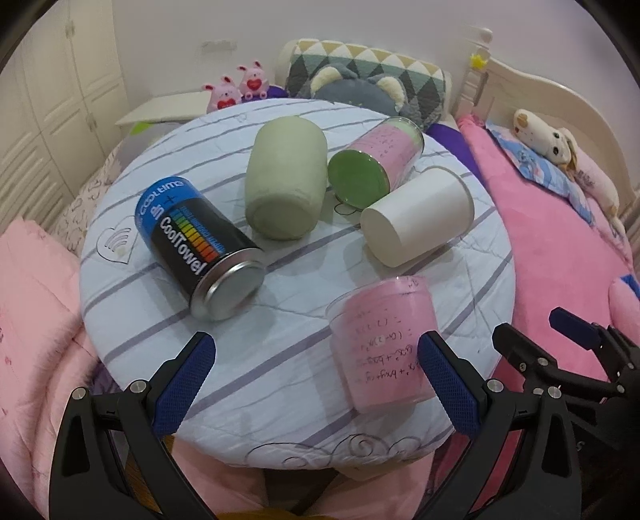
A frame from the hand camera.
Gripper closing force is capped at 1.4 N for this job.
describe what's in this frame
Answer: A wide-angle view of a bedroom with several cups and cans on a round, striped, cloth-covered surface, stuffed toys on the beds behind, and black gripper parts at the lower edge.
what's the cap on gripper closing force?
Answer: 1.4 N
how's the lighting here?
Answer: Fairly bright, soft indoor light
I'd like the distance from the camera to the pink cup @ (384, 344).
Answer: about 117 millimetres
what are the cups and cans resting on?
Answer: They're on a round surface covered with a white, striped, quilted cloth.
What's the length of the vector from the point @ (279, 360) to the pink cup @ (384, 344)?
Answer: about 77 millimetres
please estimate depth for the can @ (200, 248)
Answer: about 134 millimetres
